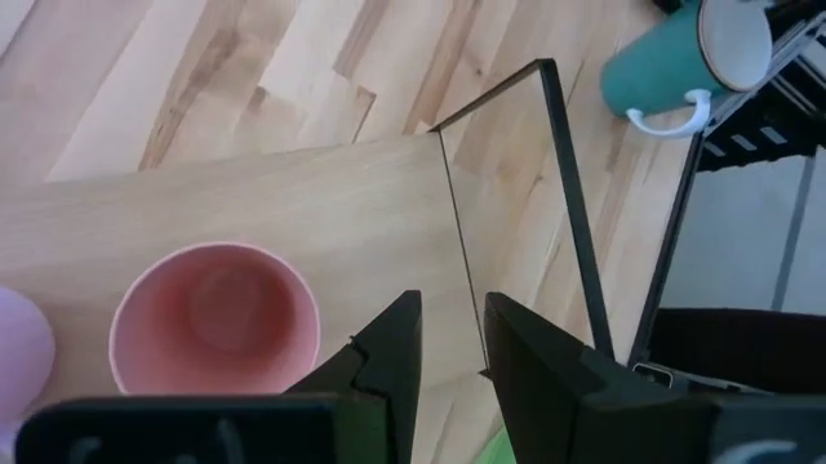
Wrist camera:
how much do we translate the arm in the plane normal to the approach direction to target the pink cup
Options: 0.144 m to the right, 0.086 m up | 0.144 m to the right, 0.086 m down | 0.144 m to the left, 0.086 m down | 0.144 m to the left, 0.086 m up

0.144 m to the left, 0.086 m down

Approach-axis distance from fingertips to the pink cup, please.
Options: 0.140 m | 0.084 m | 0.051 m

0.140 m

